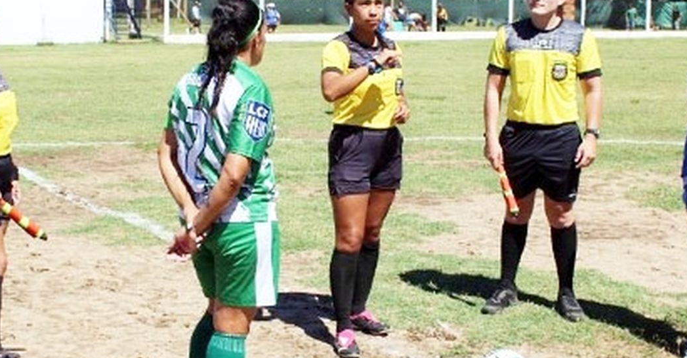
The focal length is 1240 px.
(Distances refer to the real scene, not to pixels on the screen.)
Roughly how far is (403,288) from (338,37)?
214cm

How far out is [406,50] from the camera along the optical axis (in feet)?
142

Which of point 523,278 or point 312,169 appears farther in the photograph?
point 312,169

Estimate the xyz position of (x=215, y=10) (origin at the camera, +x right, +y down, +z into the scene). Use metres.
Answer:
(-0.53, -0.69, 5.15)

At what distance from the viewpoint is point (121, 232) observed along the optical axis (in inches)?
414

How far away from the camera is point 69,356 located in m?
7.03

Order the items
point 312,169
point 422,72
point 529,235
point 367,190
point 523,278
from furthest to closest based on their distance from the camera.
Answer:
point 422,72, point 312,169, point 529,235, point 523,278, point 367,190

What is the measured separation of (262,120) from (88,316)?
3286 millimetres

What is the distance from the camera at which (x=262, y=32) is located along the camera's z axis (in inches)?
207

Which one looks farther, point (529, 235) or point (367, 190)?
point (529, 235)

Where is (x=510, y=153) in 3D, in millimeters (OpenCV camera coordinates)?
(1055, -160, 7863)

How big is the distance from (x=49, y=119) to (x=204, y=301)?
11772mm

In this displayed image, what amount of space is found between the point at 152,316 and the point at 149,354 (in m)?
0.83

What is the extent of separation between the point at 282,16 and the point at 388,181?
57954 mm

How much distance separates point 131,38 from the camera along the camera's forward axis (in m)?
50.7

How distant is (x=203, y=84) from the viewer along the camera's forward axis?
5.11m

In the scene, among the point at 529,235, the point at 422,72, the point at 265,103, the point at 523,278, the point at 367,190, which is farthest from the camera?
the point at 422,72

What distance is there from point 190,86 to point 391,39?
281cm

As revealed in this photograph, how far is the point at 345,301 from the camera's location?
23.7 ft

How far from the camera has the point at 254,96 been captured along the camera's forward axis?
5054mm

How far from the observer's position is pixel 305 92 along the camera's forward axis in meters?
24.1

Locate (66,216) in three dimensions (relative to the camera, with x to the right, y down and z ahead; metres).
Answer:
(-2.52, 0.34, 11.32)

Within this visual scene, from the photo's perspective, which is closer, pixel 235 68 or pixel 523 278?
pixel 235 68
